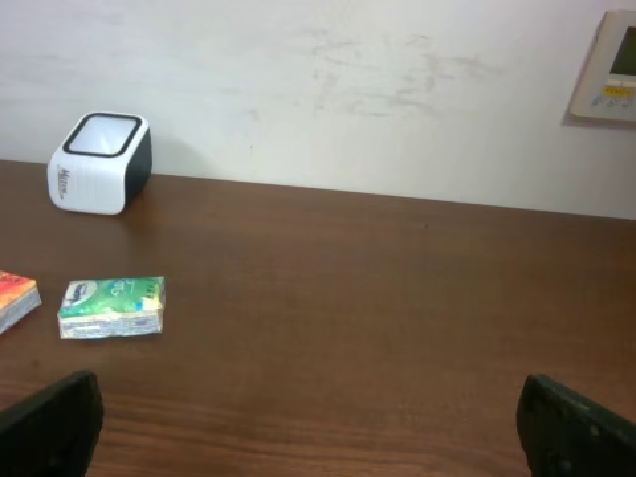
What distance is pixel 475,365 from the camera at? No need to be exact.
35 cm.
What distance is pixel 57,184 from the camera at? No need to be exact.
48 cm.
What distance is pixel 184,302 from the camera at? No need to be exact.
38 cm.
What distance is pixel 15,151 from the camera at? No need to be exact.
61 cm.
